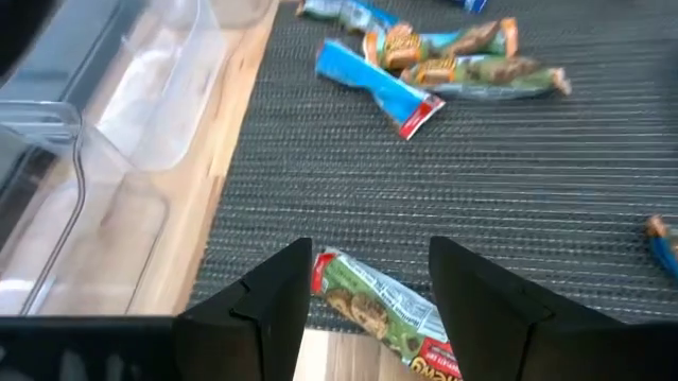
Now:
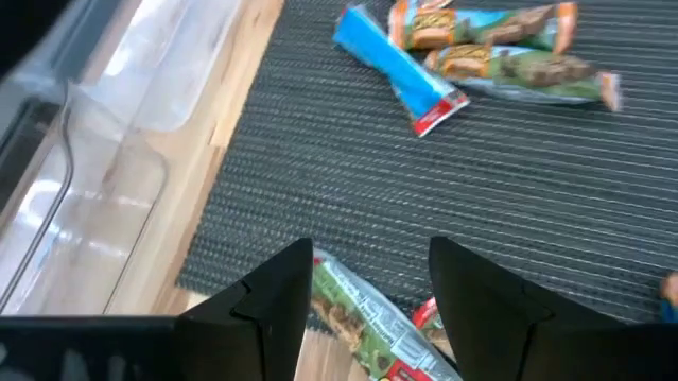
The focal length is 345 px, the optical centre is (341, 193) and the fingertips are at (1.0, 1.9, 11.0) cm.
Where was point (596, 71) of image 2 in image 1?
[544, 65]
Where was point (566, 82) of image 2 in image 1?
[522, 76]
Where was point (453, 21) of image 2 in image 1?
[418, 42]
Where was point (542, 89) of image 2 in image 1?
[504, 84]
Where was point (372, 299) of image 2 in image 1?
[390, 287]
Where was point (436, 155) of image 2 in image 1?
[424, 153]
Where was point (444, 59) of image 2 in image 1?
[416, 73]
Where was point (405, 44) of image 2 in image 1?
[381, 65]
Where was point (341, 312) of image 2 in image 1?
[363, 301]
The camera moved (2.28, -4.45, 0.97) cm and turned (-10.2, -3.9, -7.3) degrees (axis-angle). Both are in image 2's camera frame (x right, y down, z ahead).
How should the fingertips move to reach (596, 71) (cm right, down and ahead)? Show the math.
Match in image 1: (544, 65)
Lens distortion: small
Without the rotation = (544, 65) rotated by (10.2, 3.9, 7.3) degrees = (617, 14)
Shift in y = 14 − 71 = -57 px
Pixels from centre = 14 − 193 = -179 px
Depth = (focal length × move down − pixels from centre × move ahead) / shift = (345 × (-4.45) − (-179) × 0.97) / (-57) = (-1535.25 − (-173.63)) / (-57) = -1361.62 / (-57) = 23.9 cm
Right of the camera ≈ 17.9 cm
Down from the camera ≈ -8.6 cm
From the fingertips = (right, down, depth) − fingertips = (17.9, -8.6, 23.9) − (1.0, 1.9, 11.0) = (16.9, -10.5, 12.9) cm
Between the fingers? no
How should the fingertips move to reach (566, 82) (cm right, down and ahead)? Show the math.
Match in image 1: (522, 76)
Lens distortion: small
Without the rotation = (522, 76) rotated by (10.2, 3.9, 7.3) degrees = (588, 25)
Shift in y = 25 − 82 = -57 px
Pixels from centre = 25 − 193 = -168 px
Depth = (focal length × move down − pixels from centre × move ahead) / shift = (345 × (-4.45) − (-168) × 0.97) / (-57) = (-1535.25 − (-162.96)) / (-57) = -1372.29 / (-57) = 24.1 cm
Right of the camera ≈ 15.9 cm
Down from the camera ≈ -7.9 cm
From the fingertips = (right, down, depth) − fingertips = (15.9, -7.9, 24.1) − (1.0, 1.9, 11.0) = (14.9, -9.8, 13.1) cm
Between the fingers? no
